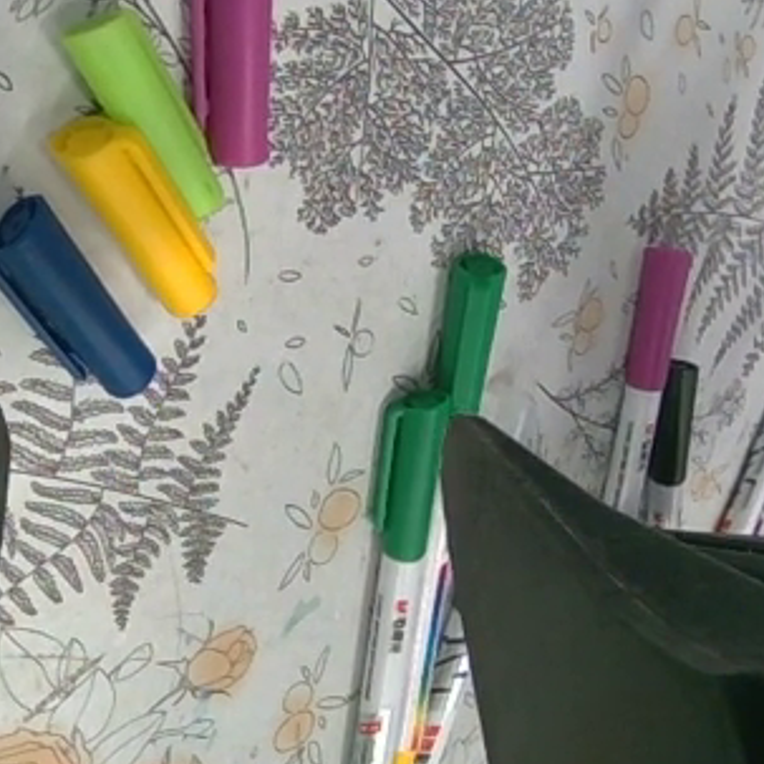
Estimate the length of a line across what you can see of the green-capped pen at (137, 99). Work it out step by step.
Actual size: about 4.0 cm
Endpoints: (95, 19), (199, 218)
Size in the image = sqrt((199 - 95)^2 + (218 - 19)^2) = 225 px
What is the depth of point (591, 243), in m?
0.29
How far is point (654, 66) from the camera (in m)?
0.28
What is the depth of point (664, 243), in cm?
30.9
